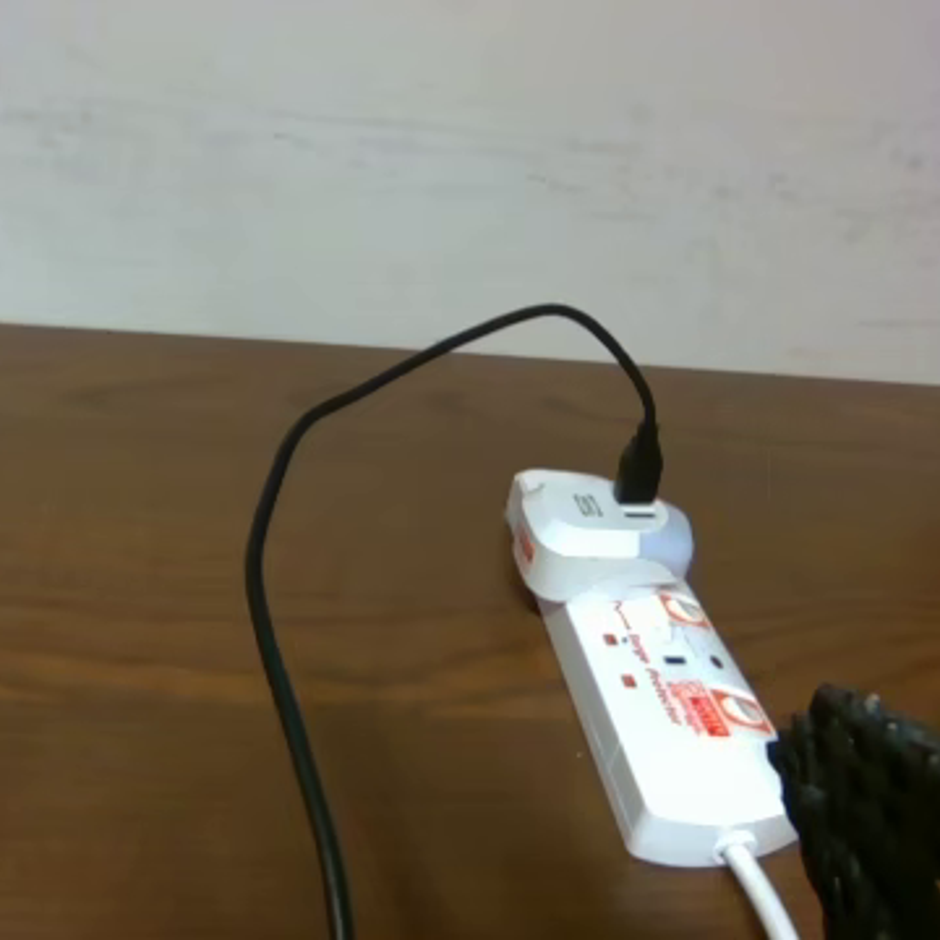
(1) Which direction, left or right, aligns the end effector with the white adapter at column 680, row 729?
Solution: With respect to the fingers, the white adapter at column 680, row 729 is located on the right.
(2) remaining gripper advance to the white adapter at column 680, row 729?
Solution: Measured along the approach axis, the fingertips are short of the white adapter at column 680, row 729 by 16.4 centimeters.
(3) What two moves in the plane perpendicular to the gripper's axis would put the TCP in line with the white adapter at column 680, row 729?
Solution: To center the white adapter at column 680, row 729 on the tool axis, the gripper moves 11.7 centimeters to the right and 13.9 centimeters down.
